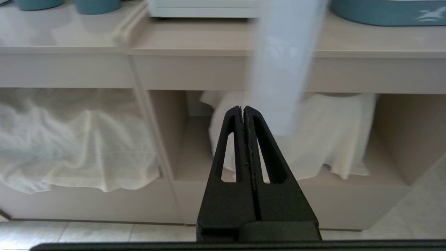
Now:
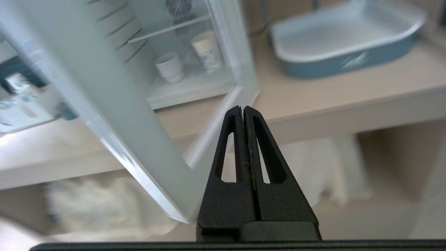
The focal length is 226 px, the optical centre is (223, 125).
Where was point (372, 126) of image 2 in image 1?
[437, 88]
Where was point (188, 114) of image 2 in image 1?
[227, 30]
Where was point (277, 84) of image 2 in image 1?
[337, 22]
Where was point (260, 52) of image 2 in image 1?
out of view
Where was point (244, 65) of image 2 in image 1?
out of view
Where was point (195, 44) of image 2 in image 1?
out of view
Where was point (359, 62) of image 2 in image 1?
[440, 15]
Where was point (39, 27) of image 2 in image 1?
out of view
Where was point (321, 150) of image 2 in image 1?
[347, 116]
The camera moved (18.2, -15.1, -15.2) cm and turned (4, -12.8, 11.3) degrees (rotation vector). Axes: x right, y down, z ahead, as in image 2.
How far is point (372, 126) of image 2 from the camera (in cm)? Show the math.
Same point in image 1: (437, 88)
Lens distortion: small
Without the rotation = (437, 88) rotated by (-4, 12.8, -11.3) degrees = (540, 37)
Parallax in x = 540 - 372 = 168 px
Pixels from centre = 540 - 223 = 317 px
Depth = (focal length · move right - pixels from centre · move ahead) / parallax = (226 · 18.2 - 317 · (-15.2)) / 168 = (4113.2 - (-4818.4)) / 168 = 8931.6 / 168 = 53.2 cm
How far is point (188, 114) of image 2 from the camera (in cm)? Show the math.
Same point in image 1: (227, 30)
Lens distortion: small
Without the rotation = (227, 30) rotated by (-4, 12.8, -11.3) degrees = (260, 42)
Parallax in x = 260 - 188 = 72 px
Pixels from centre = 260 - 223 = 37 px
Depth = (focal length · move right - pixels from centre · move ahead) / parallax = (226 · 18.2 - 37 · (-15.2)) / 72 = (4113.2 - (-562.4)) / 72 = 4675.6 / 72 = 64.9 cm
